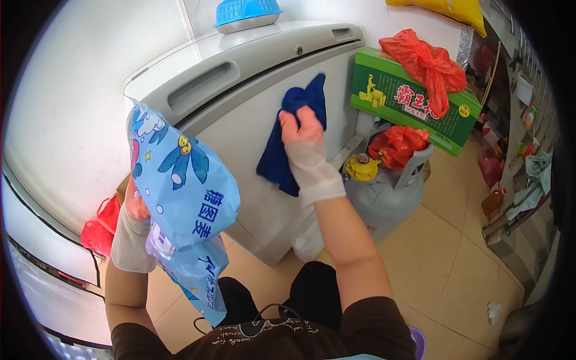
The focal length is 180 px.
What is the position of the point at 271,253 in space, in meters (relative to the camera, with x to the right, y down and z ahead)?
(-0.057, 0.299, 0.751)

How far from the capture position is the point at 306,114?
0.983 feet

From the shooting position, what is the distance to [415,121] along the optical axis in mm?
364

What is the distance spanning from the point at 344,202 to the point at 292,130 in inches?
6.12

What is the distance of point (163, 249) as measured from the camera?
0.173 metres

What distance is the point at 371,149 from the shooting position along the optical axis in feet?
1.648

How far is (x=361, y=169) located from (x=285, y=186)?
19.6 centimetres

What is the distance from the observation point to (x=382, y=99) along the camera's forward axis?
0.394 m

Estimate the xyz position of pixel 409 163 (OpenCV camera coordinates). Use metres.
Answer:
(0.307, -0.050, 0.375)

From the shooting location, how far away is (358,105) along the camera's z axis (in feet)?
1.504

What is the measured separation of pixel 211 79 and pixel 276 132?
149 millimetres

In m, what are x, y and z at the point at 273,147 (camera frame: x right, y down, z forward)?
(-0.020, -0.066, 0.332)

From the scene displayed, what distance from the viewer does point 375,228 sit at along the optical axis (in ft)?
1.866

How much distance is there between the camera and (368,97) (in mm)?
418

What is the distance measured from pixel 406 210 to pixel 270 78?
520mm

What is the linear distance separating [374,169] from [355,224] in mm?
192

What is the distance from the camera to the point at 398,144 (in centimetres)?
41.9
